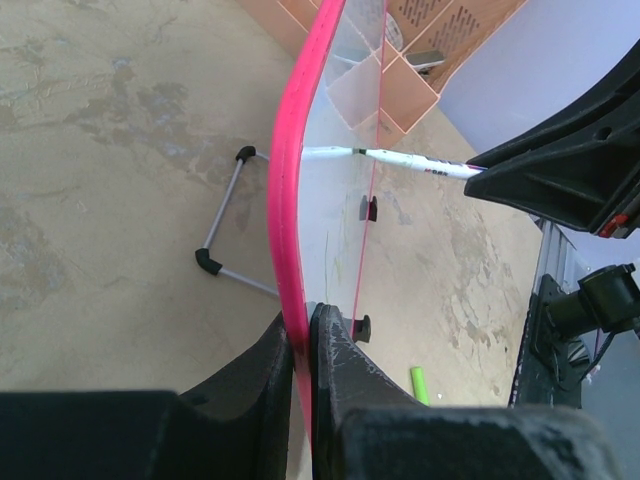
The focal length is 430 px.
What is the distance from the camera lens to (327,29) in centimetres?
11.9

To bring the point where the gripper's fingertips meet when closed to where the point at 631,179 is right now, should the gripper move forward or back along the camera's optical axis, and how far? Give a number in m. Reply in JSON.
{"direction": "forward", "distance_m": 0.083}

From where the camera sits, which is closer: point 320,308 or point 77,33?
point 320,308

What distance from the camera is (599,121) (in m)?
0.228

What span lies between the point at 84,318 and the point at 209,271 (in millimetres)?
98

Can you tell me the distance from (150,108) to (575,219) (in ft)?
1.195

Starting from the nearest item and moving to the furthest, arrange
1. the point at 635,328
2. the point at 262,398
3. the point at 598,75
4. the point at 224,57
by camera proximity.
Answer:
the point at 262,398 < the point at 224,57 < the point at 635,328 < the point at 598,75

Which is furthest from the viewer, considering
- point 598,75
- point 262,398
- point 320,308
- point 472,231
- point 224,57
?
point 598,75

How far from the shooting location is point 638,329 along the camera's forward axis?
569mm

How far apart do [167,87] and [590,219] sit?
15.17 inches

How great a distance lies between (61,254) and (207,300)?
107 millimetres

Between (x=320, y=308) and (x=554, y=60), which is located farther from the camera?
(x=554, y=60)

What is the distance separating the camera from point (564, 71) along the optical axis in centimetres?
74.0

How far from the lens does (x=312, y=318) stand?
13.2 cm

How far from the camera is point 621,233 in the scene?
0.250 meters

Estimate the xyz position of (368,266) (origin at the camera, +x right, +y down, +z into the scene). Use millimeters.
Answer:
(54, 30, 480)

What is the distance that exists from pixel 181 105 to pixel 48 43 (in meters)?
0.116

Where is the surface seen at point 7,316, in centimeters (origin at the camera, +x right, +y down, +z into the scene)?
(-18.8, 4.6, 26.2)

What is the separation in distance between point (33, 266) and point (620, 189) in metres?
0.364

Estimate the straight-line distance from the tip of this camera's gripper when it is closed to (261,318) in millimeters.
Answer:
228

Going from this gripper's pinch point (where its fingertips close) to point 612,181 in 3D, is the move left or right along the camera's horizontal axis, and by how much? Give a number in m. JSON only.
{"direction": "right", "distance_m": 0.170}

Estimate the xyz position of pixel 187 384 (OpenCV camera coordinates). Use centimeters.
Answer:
(-9.3, 10.2, 30.5)

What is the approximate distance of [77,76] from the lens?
1.224 ft

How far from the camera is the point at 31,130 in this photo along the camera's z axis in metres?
0.327

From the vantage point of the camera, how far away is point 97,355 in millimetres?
280

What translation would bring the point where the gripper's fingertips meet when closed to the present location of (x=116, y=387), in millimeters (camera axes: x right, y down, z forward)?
(-128, 68, 130)

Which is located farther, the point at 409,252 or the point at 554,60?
the point at 554,60
